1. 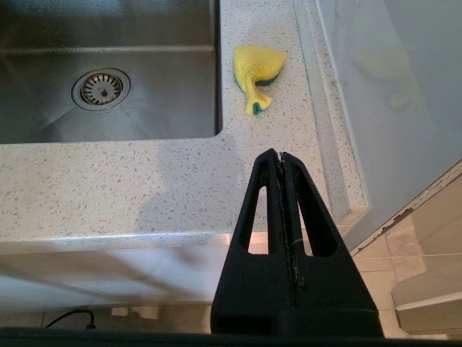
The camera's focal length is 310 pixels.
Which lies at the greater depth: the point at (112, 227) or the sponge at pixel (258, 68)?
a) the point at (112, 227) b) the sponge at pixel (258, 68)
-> b)
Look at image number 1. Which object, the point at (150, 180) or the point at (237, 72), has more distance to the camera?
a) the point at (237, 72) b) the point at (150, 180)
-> a)
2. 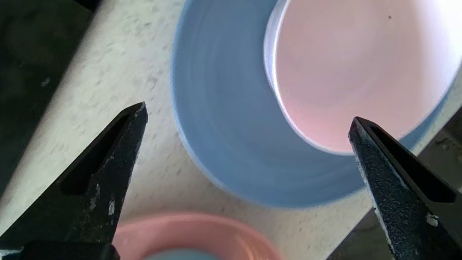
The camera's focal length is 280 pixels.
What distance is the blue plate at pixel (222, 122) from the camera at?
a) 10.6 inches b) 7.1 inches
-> b)
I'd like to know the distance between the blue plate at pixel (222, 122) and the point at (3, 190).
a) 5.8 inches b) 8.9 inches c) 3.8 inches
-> a)
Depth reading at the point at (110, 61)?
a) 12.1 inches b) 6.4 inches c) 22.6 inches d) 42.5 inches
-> b)
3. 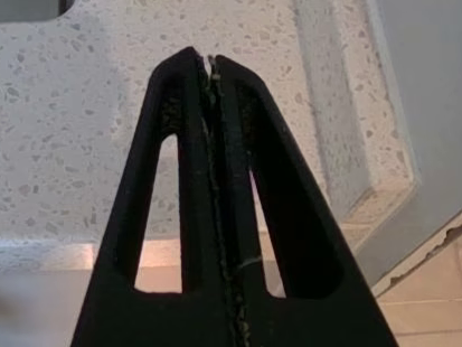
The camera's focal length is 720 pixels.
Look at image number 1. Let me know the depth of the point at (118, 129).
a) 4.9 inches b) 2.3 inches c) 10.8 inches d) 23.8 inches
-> d)
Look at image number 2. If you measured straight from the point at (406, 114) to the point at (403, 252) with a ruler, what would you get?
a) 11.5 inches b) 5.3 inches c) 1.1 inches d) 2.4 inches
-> b)
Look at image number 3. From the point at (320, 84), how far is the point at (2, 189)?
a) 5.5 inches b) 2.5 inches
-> a)
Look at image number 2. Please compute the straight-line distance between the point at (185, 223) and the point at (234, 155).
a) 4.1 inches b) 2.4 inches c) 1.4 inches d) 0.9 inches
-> b)
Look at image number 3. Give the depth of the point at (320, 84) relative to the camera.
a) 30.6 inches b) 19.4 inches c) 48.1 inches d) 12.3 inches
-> d)
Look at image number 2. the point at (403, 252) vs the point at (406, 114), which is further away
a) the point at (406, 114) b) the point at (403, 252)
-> a)
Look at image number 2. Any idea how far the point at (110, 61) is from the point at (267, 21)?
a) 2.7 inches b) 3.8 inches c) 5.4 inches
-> b)
